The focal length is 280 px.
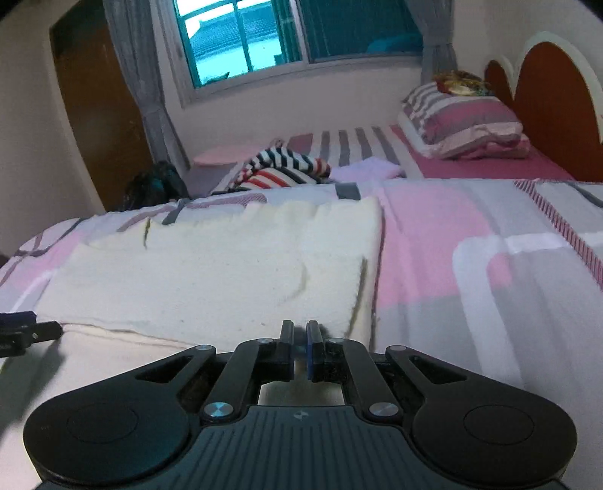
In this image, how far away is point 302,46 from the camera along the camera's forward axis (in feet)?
4.549

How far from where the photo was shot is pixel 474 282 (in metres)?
0.169

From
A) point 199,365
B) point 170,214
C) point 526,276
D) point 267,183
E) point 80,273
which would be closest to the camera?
point 199,365

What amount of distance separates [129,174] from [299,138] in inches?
57.31

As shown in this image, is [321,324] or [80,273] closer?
[321,324]

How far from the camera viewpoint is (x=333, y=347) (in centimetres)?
9.9

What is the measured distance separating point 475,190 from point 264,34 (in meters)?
1.853

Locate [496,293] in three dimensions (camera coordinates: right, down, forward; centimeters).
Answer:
(13.3, 2.2, 15.7)

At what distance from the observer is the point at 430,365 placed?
7.5 cm

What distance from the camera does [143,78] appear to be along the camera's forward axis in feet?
4.455

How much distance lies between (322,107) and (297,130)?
0.227 m

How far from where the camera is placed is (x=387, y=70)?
137.3 centimetres

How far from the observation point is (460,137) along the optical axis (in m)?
0.928

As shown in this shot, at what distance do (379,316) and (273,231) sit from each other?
0.441 ft

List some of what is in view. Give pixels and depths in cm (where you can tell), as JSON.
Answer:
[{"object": "striped garment", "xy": [286, 167], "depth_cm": 77.1}, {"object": "striped pillow", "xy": [463, 120], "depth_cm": 90.4}, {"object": "red headboard", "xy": [554, 94]}]

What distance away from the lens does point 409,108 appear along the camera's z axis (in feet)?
4.144

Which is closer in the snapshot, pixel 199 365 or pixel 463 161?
pixel 199 365

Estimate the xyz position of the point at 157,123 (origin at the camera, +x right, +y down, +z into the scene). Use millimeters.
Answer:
(-984, -939, 1568)
